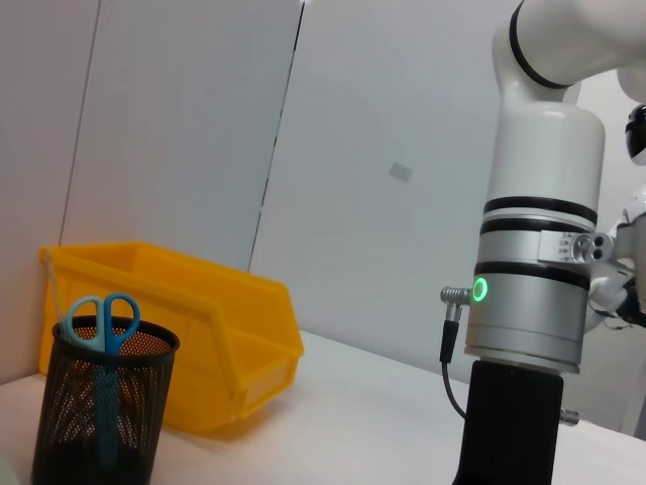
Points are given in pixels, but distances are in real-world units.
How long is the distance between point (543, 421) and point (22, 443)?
14.00 inches

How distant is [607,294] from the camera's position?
1.890 m

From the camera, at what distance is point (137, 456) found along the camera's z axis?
0.400m

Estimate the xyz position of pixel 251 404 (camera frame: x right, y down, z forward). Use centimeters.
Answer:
(-5.4, 13.2, 51.1)

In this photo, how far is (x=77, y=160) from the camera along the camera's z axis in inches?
22.12

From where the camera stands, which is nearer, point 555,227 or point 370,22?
point 555,227

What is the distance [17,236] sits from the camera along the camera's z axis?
517 millimetres

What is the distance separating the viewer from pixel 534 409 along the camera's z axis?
1.090 feet

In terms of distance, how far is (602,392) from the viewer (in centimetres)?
248.7

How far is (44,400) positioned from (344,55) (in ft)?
2.155

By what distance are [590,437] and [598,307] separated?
1304 mm

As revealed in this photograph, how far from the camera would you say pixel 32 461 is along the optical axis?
42.7cm

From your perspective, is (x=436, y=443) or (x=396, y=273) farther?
(x=396, y=273)

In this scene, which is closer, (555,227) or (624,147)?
(555,227)

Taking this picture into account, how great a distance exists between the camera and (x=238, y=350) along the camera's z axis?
617mm

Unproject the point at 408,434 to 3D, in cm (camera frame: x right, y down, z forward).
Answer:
(9.1, 18.9, 61.4)

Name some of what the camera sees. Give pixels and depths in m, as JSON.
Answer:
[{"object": "yellow bin", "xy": [193, 338], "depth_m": 0.494}, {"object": "scissors", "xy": [99, 325], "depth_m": 0.435}, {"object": "pen holder", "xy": [96, 409], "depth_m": 0.380}]

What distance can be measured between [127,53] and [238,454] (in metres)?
0.380
